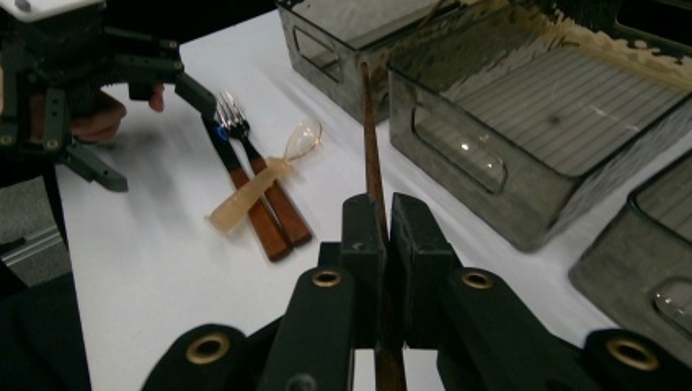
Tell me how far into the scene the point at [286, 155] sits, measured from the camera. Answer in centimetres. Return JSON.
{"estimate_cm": 31}
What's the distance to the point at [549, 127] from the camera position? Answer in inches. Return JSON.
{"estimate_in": 12}
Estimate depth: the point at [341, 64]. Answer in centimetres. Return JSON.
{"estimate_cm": 30}
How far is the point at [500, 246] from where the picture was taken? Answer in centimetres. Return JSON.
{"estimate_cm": 24}
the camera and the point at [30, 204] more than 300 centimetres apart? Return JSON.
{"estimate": false}
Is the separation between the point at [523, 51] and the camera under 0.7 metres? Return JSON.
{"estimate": true}
